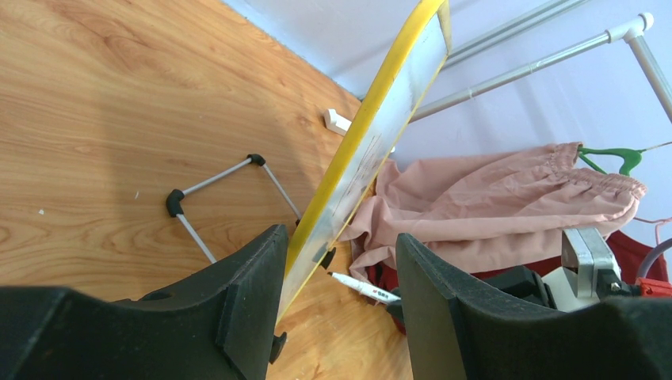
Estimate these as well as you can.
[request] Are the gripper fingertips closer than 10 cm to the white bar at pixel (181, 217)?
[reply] no
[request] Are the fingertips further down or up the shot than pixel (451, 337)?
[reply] up
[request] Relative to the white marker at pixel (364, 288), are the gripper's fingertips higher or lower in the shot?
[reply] higher
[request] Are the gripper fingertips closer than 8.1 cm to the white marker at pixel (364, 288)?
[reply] no
